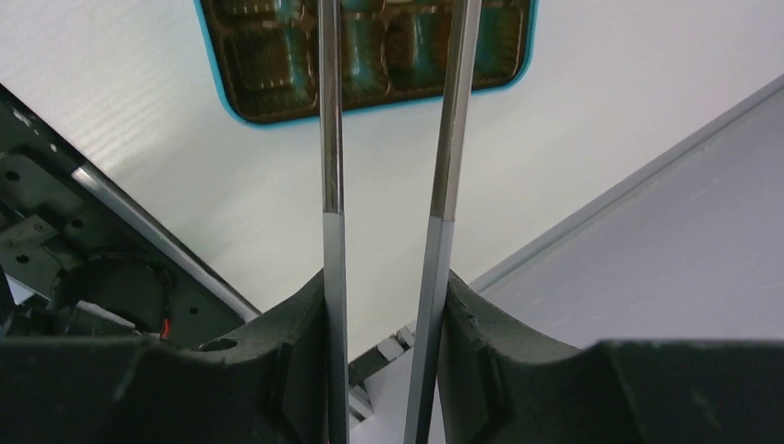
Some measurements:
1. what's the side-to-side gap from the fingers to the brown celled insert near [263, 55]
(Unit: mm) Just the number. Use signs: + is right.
-74
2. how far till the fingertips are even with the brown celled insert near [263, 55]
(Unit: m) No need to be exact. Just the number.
0.15
